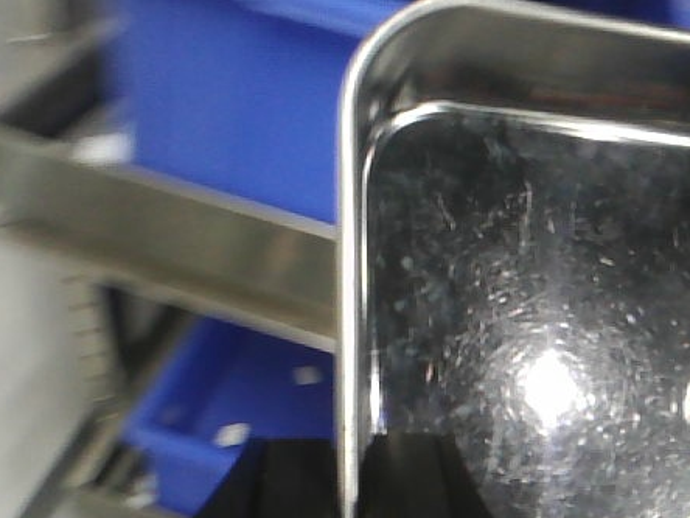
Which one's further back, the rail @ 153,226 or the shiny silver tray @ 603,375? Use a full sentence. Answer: Checking the rail @ 153,226 against the shiny silver tray @ 603,375, the farther from the camera turns out to be the rail.
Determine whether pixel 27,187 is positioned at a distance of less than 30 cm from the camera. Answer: No.
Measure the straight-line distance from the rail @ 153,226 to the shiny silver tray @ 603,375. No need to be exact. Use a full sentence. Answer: The distance from the rail @ 153,226 to the shiny silver tray @ 603,375 is 0.43 m.
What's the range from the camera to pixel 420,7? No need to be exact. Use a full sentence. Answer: Pixel 420,7 is at a depth of 0.15 m.
